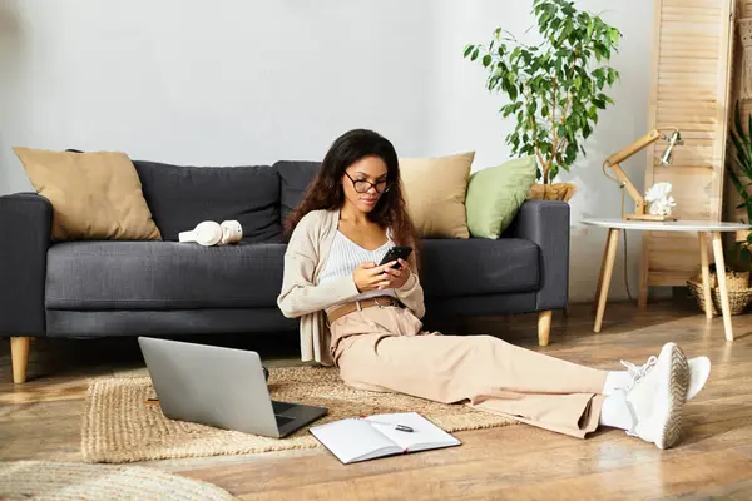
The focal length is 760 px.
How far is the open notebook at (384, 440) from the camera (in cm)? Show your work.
Edge pixels: (309, 429), (460, 444)
Physical span ≈ 38.1 cm
Apparent span = sqrt((460 - 309)^2 + (444 - 429)^2) = 152 px
Distance from the camera = focal length * physical span / apparent span = 760 * 38.1 / 152 = 190.5 cm
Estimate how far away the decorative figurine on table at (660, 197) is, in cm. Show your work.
Edge pixels: (660, 181), (660, 216)
Physical span ≈ 17.0 cm
Apparent span = 216 - 181 = 35 px
Distance from the camera = focal length * physical span / apparent span = 760 * 17.0 / 35 = 369.1 cm
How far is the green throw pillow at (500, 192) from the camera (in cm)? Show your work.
Edge pixels: (498, 164), (498, 237)
Physical span ≈ 31.0 cm
Apparent span = 237 - 164 = 73 px
Distance from the camera = focal length * physical span / apparent span = 760 * 31.0 / 73 = 322.7 cm
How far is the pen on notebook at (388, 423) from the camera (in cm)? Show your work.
Edge pixels: (363, 419), (414, 430)
Physical span ≈ 13.2 cm
Apparent span = sqrt((414 - 363)^2 + (430 - 419)^2) = 52 px
Distance from the camera = focal length * physical span / apparent span = 760 * 13.2 / 52 = 192.9 cm
